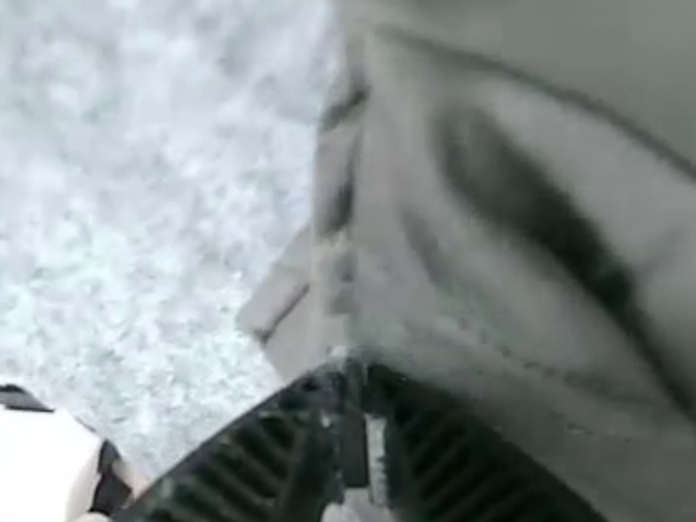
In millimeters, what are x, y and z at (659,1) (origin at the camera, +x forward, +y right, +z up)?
(97, 34, 28)

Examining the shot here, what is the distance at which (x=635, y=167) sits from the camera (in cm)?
11.1

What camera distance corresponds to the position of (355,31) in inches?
4.46

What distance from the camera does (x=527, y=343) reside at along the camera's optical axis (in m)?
0.126

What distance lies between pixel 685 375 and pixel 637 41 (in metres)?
0.050

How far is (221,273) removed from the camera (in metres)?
0.147

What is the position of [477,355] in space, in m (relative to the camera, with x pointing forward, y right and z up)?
(0.129, 0.018, -0.014)

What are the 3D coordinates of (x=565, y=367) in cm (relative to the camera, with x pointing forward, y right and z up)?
(12.7, 3.1, -1.5)

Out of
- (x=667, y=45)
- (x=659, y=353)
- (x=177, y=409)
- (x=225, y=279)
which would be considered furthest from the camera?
(x=177, y=409)

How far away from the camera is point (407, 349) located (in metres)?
0.133

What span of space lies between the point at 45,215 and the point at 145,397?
0.039 meters

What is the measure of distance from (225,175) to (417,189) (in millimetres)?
31

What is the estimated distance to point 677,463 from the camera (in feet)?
0.426

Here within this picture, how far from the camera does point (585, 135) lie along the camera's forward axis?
0.110 m

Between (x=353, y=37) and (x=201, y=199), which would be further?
(x=201, y=199)

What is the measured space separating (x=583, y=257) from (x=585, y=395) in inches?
0.85

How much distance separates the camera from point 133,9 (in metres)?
0.121

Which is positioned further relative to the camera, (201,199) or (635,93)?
(201,199)

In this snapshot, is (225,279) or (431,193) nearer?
(431,193)

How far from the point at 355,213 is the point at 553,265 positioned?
0.028 metres

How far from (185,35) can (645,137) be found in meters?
0.061

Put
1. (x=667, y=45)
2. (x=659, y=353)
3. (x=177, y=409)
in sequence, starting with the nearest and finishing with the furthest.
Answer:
(x=667, y=45), (x=659, y=353), (x=177, y=409)

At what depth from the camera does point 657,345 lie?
12.5cm
